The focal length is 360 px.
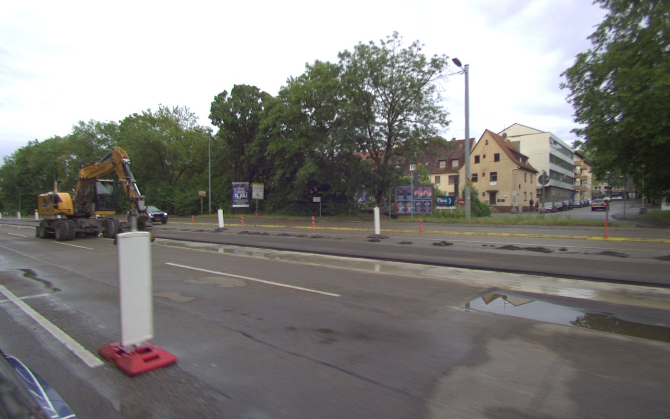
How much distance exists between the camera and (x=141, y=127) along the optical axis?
46.0m

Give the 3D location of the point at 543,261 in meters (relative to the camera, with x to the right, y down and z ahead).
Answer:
(5.07, 1.22, 8.96)

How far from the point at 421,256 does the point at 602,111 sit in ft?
76.6

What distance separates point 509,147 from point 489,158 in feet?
24.5

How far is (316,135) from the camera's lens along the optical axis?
111ft

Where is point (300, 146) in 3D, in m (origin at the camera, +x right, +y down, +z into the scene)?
(-3.11, -5.51, 32.60)

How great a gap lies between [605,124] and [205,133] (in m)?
45.9

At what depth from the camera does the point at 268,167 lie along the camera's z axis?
42819mm

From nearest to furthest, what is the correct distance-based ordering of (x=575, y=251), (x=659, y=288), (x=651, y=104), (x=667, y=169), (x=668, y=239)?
1. (x=659, y=288)
2. (x=575, y=251)
3. (x=668, y=239)
4. (x=651, y=104)
5. (x=667, y=169)

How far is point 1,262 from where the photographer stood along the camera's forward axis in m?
11.0

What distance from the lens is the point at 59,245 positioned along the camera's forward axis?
16.5 metres

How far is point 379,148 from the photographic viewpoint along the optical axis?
94.6ft

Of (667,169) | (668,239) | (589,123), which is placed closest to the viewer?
(668,239)

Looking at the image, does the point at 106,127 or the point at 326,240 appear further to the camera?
the point at 106,127

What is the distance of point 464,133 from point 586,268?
1755cm

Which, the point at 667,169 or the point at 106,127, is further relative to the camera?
the point at 106,127

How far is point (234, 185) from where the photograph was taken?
39.0 m

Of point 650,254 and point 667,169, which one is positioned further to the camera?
point 667,169

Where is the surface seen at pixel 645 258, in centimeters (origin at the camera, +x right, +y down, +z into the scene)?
(748, 115, 894)

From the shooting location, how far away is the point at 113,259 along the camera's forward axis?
11.2 metres

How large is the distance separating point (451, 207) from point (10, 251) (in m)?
31.9

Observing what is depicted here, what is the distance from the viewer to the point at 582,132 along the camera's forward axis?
26.2 metres

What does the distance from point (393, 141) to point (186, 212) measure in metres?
28.7
